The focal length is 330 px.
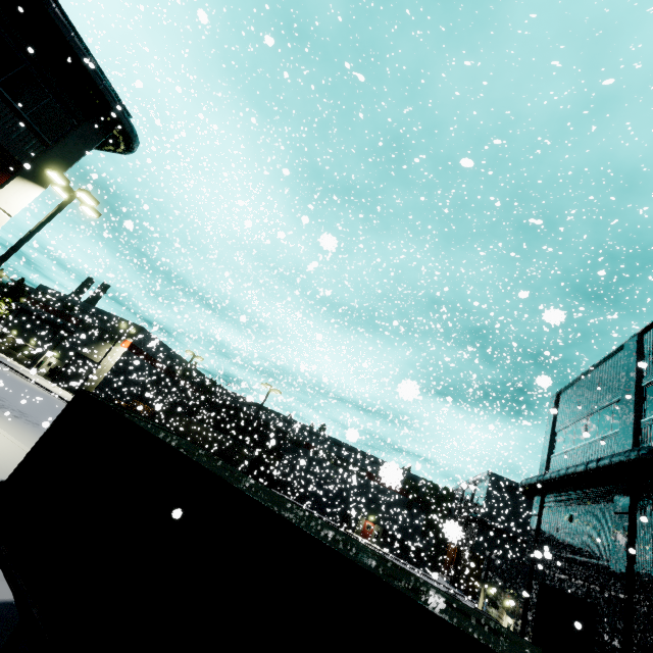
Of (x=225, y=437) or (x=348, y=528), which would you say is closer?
(x=225, y=437)

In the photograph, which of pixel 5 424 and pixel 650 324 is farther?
pixel 5 424

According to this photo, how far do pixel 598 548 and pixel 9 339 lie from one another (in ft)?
216

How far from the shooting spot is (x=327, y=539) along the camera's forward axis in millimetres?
3414

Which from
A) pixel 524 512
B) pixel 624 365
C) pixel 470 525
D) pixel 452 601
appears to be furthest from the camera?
pixel 470 525

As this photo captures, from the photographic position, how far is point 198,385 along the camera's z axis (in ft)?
190

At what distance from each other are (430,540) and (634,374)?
138 feet

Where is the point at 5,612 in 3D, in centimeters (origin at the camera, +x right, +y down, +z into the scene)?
(-548, 489, 558)

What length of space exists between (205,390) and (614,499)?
5785 cm

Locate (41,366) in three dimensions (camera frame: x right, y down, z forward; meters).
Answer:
(-37.80, 5.34, 43.28)

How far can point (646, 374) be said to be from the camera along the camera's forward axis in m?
13.0

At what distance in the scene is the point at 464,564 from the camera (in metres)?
47.6

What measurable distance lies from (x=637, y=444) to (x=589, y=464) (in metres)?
1.75

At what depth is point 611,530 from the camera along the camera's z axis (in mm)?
12102

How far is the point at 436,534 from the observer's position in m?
45.1

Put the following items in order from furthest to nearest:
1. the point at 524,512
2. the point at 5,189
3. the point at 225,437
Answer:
the point at 524,512 > the point at 225,437 > the point at 5,189

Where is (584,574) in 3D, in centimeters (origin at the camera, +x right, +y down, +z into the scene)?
(1012, 976, 1283)

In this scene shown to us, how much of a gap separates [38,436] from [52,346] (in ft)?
118

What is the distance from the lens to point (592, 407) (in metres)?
16.4

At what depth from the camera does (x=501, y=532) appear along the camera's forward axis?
43406mm

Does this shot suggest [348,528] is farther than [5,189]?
Yes

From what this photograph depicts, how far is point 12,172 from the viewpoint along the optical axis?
43.8ft

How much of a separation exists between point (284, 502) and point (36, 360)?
2147 inches
